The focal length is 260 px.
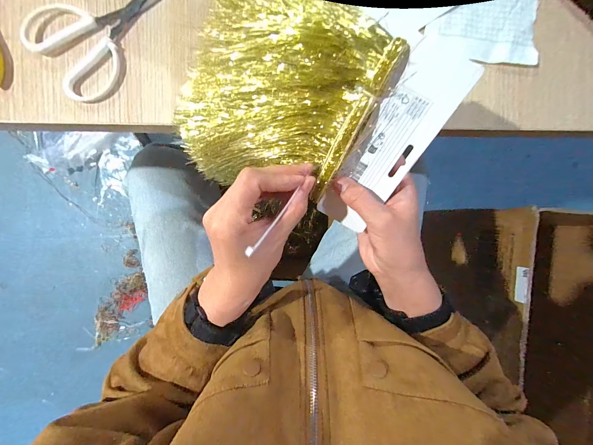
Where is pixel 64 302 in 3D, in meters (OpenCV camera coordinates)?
(-0.896, 0.310, 1.002)

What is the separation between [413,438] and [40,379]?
4.741 feet

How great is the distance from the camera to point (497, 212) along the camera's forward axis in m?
0.521

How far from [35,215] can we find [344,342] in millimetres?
1252

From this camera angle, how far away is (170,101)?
0.274 metres

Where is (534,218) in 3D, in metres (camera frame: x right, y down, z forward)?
(0.400, -0.007, 0.436)

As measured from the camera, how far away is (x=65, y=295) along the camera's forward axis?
1.000 m

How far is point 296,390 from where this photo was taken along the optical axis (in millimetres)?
235

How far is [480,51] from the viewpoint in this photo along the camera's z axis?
0.284 m

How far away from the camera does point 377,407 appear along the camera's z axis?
217mm

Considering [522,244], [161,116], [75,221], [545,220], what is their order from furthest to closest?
[75,221]
[545,220]
[522,244]
[161,116]

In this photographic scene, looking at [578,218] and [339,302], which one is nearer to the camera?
[339,302]

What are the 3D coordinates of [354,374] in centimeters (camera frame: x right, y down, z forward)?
(5.4, 14.2, 24.2)

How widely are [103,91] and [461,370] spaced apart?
0.473m

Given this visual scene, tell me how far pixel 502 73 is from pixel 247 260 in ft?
1.122

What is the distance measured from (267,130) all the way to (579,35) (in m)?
0.372

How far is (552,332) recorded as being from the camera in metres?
0.732

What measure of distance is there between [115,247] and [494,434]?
115.4 cm

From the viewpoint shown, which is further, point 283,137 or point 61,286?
point 61,286

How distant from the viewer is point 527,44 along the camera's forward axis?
0.941 ft

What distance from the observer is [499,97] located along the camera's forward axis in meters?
0.290

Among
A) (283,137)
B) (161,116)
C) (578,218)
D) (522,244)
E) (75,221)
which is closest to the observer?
(283,137)

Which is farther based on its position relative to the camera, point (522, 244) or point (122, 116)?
point (522, 244)
